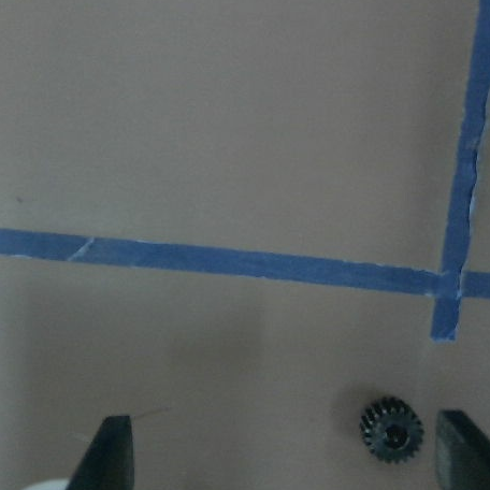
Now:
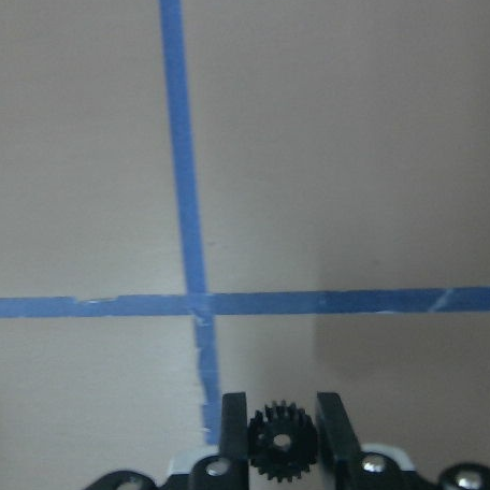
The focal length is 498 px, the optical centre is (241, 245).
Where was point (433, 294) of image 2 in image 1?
[74, 242]
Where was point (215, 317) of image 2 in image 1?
out of view
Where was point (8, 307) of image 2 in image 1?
out of view
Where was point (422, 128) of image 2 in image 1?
[82, 57]
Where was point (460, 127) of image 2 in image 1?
[121, 63]
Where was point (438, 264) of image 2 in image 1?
[82, 210]
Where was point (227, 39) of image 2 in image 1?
out of view
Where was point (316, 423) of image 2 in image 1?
on the gripper
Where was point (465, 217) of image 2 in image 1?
[115, 163]
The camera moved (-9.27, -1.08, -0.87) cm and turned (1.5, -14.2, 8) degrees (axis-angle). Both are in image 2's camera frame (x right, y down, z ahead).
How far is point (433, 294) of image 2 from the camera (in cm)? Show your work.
Same point in image 1: (74, 242)
Lens distortion: small
With the camera's turn undone = (74, 242) rotated by (-1.5, 14.2, -8) degrees = (205, 269)
Disparity in x = 205 - 433 = -228 px
Pixels from centre = 205 - 241 = -36 px
Depth = (focal length * move right - pixels from centre * move ahead) / disparity = (498 * (-9.27) - (-36) * (-0.87)) / (-228) = (-4616.46 - 31.32) / (-228) = -4647.78 / (-228) = 20.4 cm
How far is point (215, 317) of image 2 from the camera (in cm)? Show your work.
Same point in image 1: out of view, so can't triangulate
Depth ~ 22.6 cm
